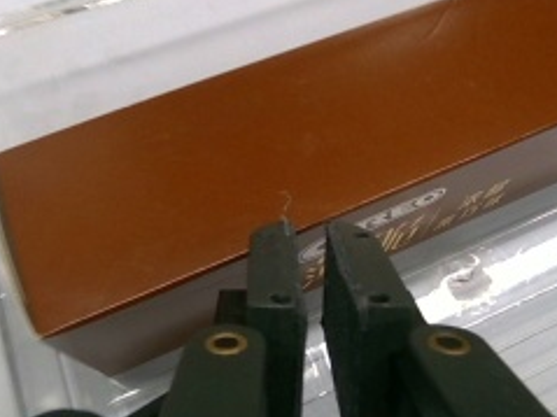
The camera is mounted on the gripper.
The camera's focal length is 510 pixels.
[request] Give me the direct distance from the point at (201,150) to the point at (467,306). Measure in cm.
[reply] Straight line: 10.1 centimetres.
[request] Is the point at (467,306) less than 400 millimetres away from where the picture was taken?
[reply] yes
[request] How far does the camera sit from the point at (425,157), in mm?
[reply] It's roughly 112 millimetres from the lens.
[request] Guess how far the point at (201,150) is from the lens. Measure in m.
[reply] The point at (201,150) sits about 0.114 metres away.
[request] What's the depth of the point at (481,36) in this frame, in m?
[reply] The point at (481,36) sits about 0.134 metres away.
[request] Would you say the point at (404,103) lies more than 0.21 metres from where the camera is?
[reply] no
